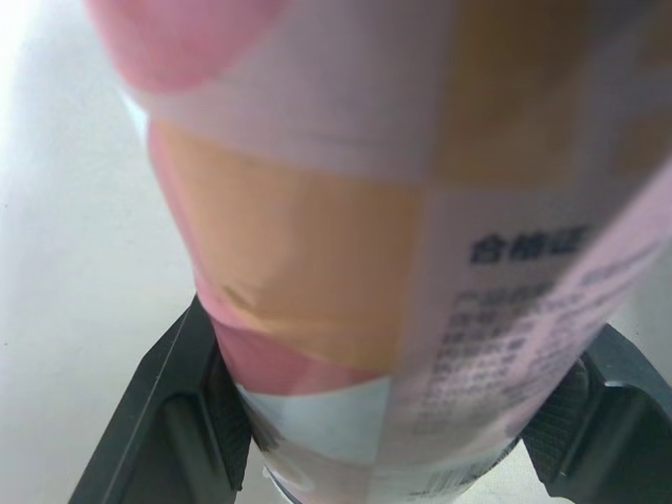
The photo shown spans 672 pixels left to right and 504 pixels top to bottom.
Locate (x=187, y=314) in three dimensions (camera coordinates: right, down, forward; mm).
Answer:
(-25, 10, 69)

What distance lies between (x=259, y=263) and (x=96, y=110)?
12.9 centimetres

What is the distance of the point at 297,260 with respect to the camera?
0.163ft

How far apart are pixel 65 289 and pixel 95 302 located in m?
0.011

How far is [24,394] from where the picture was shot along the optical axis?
11.0 cm

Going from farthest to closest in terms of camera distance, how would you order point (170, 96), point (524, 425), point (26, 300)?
point (26, 300) → point (524, 425) → point (170, 96)

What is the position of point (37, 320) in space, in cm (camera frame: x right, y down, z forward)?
(-8.7, 2.0, 11.8)

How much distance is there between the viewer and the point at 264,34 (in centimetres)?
3.8

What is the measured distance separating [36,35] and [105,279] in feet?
0.351

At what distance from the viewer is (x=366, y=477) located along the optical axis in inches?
2.39

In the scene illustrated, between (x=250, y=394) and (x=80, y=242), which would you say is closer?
(x=250, y=394)

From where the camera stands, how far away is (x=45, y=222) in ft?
0.427

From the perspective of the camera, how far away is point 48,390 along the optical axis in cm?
11.0

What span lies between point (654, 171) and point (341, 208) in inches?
1.32

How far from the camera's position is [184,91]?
0.045 metres

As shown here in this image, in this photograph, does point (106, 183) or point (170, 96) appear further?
point (106, 183)

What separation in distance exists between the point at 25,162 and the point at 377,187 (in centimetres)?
14.8

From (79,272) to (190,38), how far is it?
0.107m

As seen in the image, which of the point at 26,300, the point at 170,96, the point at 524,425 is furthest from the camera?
the point at 26,300

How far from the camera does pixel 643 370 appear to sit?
2.33 inches

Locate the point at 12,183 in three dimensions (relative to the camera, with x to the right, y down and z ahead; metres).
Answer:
(-0.109, -0.023, 0.136)

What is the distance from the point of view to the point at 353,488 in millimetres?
63
